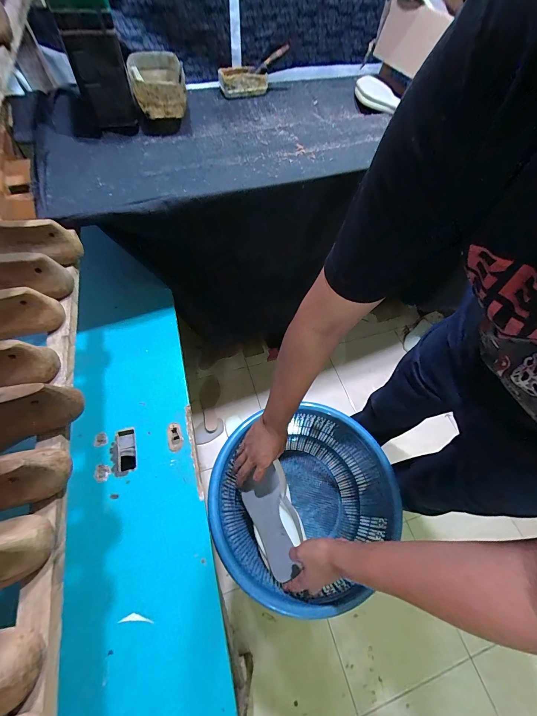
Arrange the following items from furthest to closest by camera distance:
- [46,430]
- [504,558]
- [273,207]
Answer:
[273,207]
[46,430]
[504,558]

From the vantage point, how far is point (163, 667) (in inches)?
18.04

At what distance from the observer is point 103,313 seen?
73.4cm

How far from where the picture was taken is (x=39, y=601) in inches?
11.56

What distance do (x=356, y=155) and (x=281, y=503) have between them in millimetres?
807

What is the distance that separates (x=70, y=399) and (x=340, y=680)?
1.131 meters

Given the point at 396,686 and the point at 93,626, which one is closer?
the point at 93,626

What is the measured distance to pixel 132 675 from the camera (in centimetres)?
44.7

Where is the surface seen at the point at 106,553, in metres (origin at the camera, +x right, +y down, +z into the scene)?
(-0.288, 0.347, 0.523)

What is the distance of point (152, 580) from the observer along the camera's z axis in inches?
19.79

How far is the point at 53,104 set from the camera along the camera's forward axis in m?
0.735

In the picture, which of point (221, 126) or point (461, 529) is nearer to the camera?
point (221, 126)

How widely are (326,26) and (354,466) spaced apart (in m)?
1.294

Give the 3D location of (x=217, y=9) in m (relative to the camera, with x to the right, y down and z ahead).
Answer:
(-0.134, -0.919, 0.776)

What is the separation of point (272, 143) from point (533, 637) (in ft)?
2.937

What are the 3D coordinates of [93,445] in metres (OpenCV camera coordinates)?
(-0.358, 0.180, 0.601)

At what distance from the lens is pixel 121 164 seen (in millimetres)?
626

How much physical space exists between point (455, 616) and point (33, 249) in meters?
0.754

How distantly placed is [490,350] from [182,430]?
555 mm

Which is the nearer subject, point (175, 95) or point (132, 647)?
point (132, 647)

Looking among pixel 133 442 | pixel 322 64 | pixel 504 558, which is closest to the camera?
pixel 504 558

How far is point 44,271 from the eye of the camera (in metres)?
0.444

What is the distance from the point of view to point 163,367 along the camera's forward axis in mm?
697
